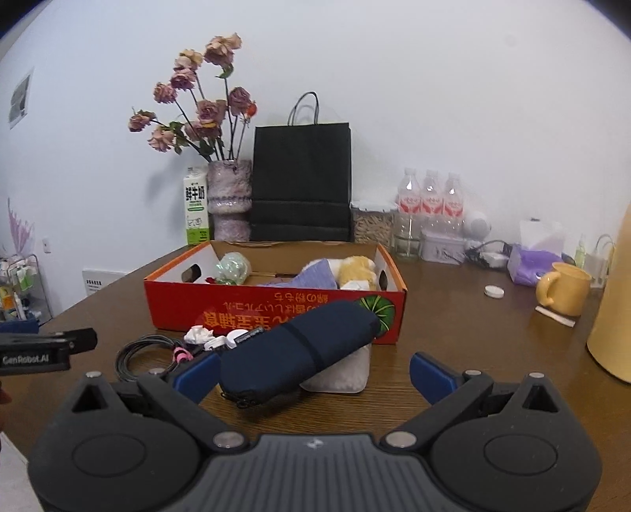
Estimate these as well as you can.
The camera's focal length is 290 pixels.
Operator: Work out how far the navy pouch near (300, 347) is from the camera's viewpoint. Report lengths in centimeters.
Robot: Roughly 22.5 centimeters.
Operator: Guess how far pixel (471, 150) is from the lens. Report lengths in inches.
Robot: That's 26.9 inches.
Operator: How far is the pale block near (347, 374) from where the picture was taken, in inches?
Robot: Close to 10.0 inches.
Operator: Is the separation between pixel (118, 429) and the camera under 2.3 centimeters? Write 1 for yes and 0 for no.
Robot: 0
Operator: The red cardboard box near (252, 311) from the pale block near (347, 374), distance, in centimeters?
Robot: Somewhere around 14.4 centimeters.
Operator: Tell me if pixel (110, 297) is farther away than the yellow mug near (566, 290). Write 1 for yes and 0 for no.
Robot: 1
